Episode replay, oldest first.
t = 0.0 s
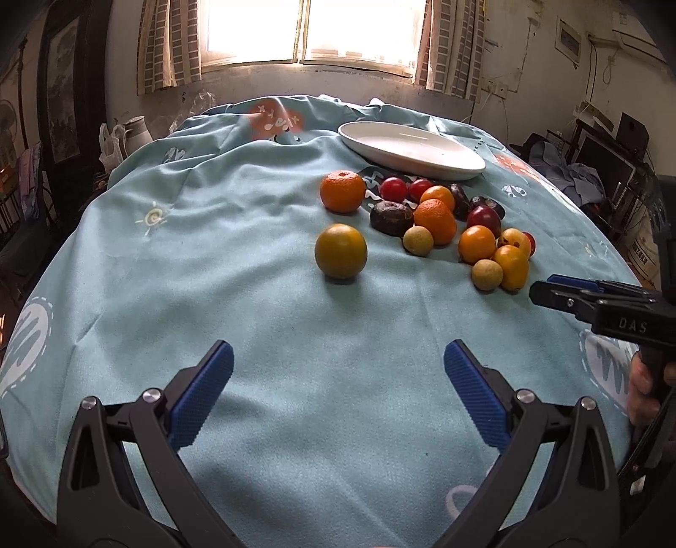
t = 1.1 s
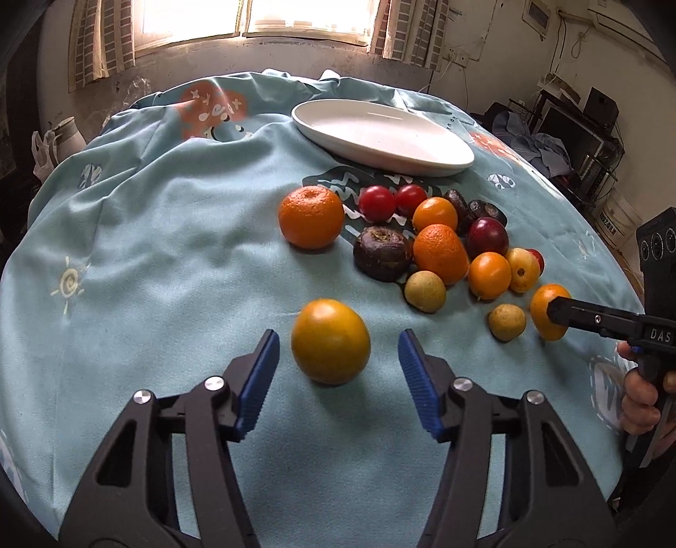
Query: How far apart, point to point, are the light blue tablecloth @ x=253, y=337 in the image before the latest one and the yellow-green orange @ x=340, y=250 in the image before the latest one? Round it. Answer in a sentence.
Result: The distance from the light blue tablecloth @ x=253, y=337 in the image before the latest one to the yellow-green orange @ x=340, y=250 in the image before the latest one is 0.08 meters.
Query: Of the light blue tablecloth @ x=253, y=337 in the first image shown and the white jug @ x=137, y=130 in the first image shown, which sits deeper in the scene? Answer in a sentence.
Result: Comparing the white jug @ x=137, y=130 in the first image shown and the light blue tablecloth @ x=253, y=337 in the first image shown, the more distant object is the white jug.
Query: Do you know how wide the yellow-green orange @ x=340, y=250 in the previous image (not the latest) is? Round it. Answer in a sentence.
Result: Edge to edge, the yellow-green orange @ x=340, y=250 in the previous image (not the latest) spans 0.04 meters.
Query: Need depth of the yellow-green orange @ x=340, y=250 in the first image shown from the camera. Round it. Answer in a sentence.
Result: In camera coordinates, the yellow-green orange @ x=340, y=250 in the first image shown has a depth of 0.18 meters.
